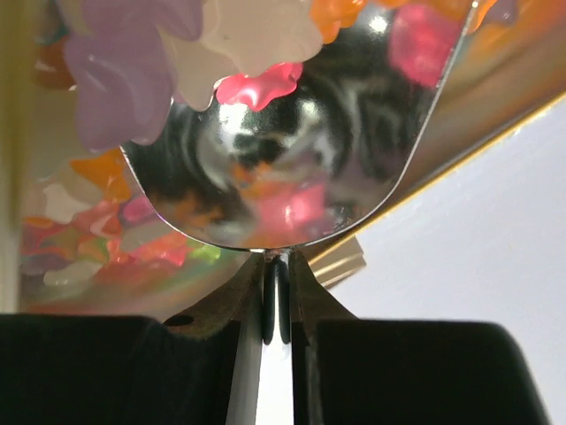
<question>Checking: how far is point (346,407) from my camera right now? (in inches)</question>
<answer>1.1</answer>
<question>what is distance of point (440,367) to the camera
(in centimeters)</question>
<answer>3.1</answer>
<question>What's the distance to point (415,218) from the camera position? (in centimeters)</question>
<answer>49.6</answer>
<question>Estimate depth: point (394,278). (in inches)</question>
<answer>20.7</answer>
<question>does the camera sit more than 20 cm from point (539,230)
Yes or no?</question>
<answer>yes</answer>
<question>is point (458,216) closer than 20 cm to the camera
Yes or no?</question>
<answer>no</answer>
